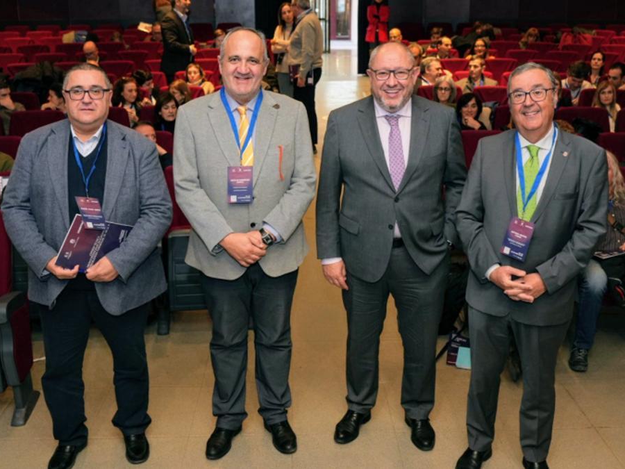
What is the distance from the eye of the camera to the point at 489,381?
261 centimetres

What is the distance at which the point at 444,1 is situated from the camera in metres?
15.5

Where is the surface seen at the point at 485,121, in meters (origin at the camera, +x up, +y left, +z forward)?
(0.93, -1.43, 6.11)

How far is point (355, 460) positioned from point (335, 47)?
20.8 metres

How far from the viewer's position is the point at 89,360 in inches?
144

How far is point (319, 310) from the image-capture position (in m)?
4.25

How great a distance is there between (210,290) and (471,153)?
2.90 metres

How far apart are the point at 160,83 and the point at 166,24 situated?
87 cm

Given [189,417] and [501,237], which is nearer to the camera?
[501,237]

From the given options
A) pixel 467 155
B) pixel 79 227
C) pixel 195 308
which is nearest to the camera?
pixel 79 227

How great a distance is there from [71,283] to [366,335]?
3.56 ft

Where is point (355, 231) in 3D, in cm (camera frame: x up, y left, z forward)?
(1, -15, 266)

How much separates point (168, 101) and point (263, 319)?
3563 millimetres

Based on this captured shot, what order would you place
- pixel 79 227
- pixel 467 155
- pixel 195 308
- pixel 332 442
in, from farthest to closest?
1. pixel 467 155
2. pixel 195 308
3. pixel 332 442
4. pixel 79 227

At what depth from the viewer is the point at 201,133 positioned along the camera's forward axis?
2561mm

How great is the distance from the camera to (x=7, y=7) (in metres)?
15.2

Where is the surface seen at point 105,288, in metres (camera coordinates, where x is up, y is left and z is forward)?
(-0.18, 0.71, 2.56)

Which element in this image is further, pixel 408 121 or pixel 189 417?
pixel 189 417

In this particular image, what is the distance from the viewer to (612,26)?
595 inches

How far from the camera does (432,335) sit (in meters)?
2.77

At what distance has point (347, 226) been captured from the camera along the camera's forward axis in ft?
8.81

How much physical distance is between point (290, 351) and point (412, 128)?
956 millimetres

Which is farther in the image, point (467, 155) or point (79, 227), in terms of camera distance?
point (467, 155)
